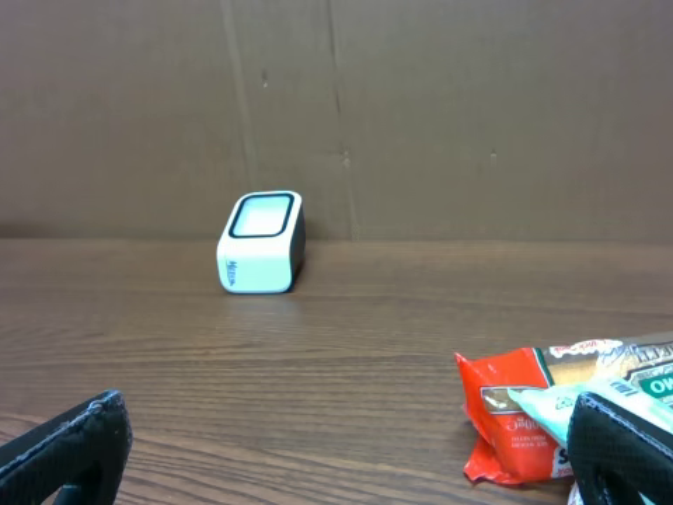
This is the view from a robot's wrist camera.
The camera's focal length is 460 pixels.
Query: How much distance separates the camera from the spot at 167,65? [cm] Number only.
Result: 63.1
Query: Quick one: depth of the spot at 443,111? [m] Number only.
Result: 0.555
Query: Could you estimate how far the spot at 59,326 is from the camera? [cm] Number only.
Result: 52.8
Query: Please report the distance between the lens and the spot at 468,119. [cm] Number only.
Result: 55.1
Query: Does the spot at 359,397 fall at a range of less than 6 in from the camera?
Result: no
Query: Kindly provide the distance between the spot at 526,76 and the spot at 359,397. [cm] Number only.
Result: 40.4
